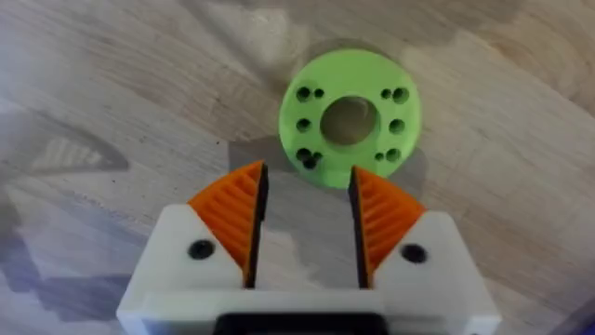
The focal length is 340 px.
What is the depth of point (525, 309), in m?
0.286
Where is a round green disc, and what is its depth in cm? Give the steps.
Position in the image: (348, 73)
Edge pixels: (280, 136), (418, 96)
Apparent size = sqrt((418 - 280)**2 + (136 - 96)**2) = 144 px
Actual size ~ 8.7 cm
Depth = focal length * actual size / apparent size = 340 * 8.7 / 144 = 20.5 cm
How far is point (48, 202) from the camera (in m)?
0.249
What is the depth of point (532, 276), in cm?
27.5
